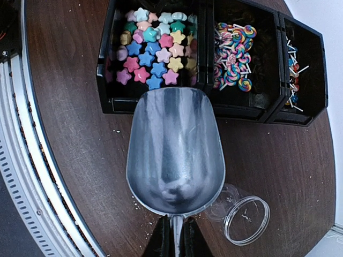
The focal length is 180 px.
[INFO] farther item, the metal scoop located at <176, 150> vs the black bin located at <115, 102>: the black bin
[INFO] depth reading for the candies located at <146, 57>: 243mm
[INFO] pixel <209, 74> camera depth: 203mm
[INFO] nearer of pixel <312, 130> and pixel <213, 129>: pixel <213, 129>
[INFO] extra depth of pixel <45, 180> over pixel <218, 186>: 162mm
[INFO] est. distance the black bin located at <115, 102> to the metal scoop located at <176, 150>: 147mm
